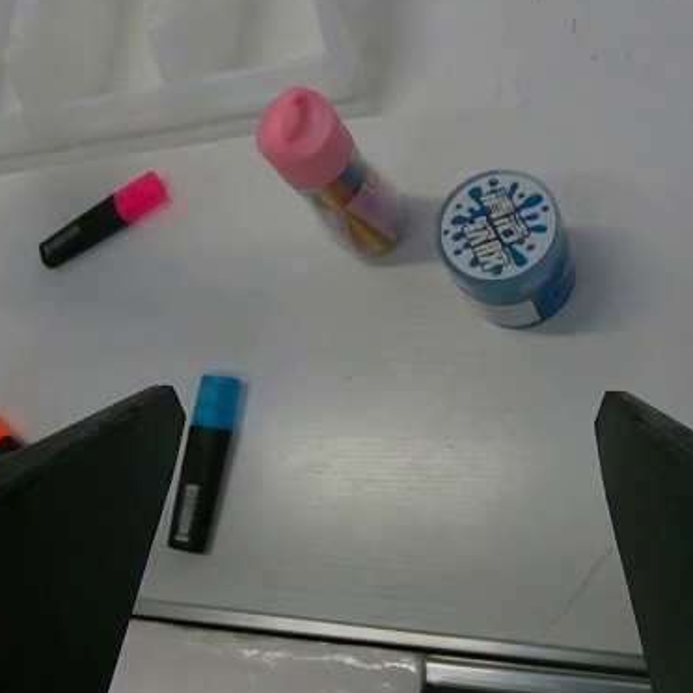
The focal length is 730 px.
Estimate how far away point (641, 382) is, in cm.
38.4
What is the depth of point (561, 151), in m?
0.441
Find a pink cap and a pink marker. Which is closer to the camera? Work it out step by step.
Pink cap: pixel (304, 138), depth ≈ 34.7 cm
Pink marker: pixel (146, 194), depth ≈ 51.5 cm
Compare the depths: 34.7 < 51.5
Closer to the camera: pink cap
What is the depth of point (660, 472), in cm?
11.1
